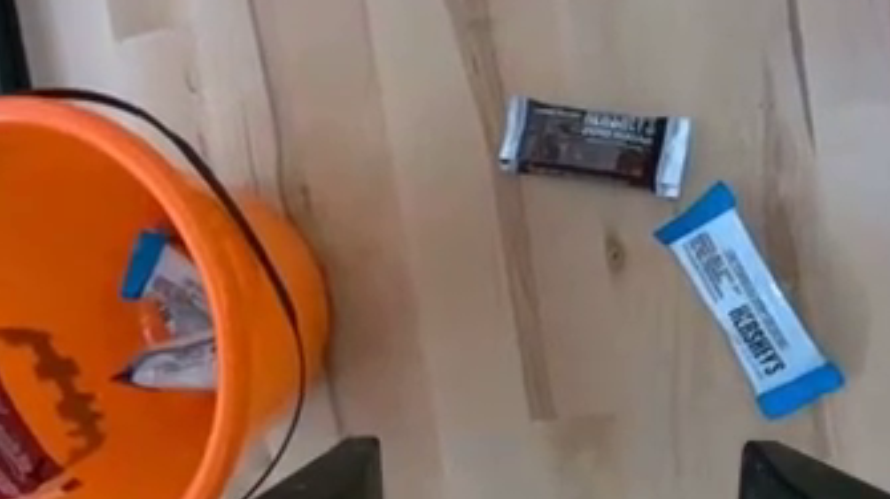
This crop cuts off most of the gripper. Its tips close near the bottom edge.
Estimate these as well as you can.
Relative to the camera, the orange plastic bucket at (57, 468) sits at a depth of 352 millimetres.
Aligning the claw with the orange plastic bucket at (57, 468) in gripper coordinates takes 187 millimetres left and 120 millimetres down.
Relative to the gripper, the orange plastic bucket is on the left.
